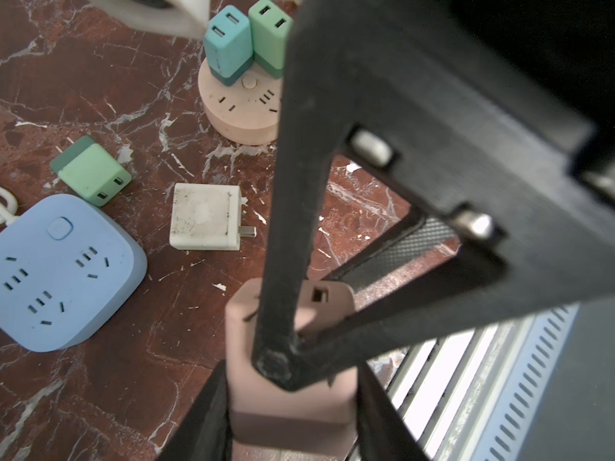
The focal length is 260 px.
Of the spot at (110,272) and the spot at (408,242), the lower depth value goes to the spot at (408,242).
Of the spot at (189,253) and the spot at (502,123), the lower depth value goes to the spot at (502,123).
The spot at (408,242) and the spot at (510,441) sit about 295 millimetres from each other.
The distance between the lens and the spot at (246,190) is 269 millimetres.
